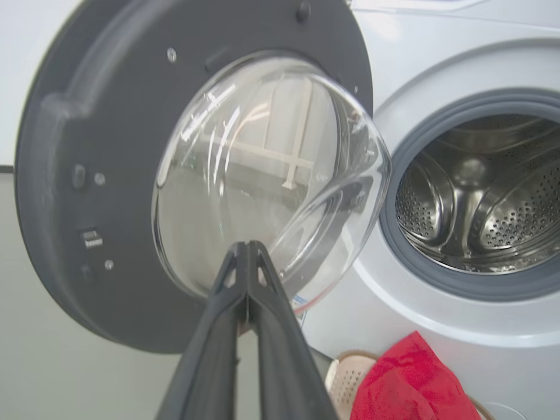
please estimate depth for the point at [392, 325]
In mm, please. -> about 582 mm
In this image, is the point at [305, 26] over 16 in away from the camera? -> no
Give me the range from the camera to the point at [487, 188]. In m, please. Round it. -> about 0.73 m
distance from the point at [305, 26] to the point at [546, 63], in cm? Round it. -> about 34 cm
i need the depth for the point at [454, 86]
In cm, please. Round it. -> about 44 cm
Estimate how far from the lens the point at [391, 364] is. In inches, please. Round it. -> about 21 in
